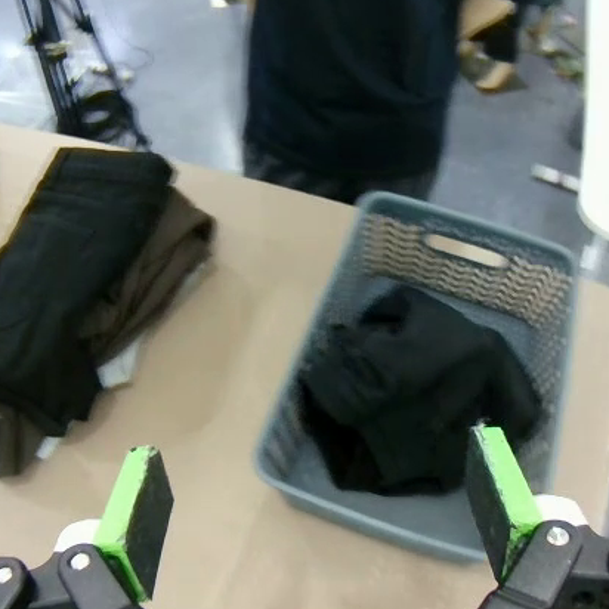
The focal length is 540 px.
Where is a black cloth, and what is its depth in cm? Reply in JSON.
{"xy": [398, 385], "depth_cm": 39.5}
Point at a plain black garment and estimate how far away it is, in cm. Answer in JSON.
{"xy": [8, 348], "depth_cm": 45.4}
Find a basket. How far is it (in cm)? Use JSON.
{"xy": [510, 281], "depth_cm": 55.4}
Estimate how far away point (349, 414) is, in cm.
40.6
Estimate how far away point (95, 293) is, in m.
0.48
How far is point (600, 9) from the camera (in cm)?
108.6
